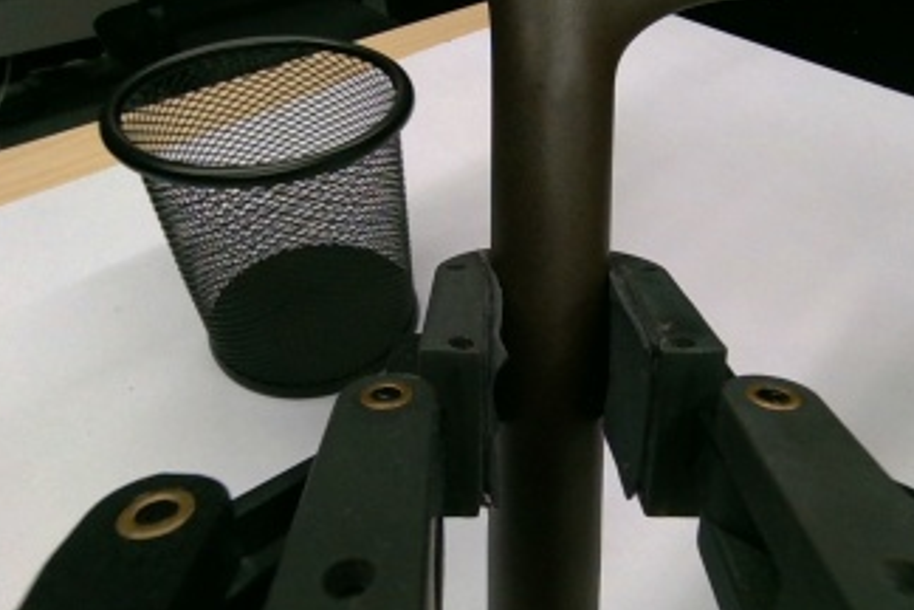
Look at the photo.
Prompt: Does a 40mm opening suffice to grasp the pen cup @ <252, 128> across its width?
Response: No

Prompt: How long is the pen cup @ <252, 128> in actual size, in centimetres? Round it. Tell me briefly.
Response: At full length, the pen cup @ <252, 128> measures close to 12cm.

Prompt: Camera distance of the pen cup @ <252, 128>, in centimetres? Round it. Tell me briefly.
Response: Relative to the camera, the pen cup @ <252, 128> sits at a depth of 23cm.

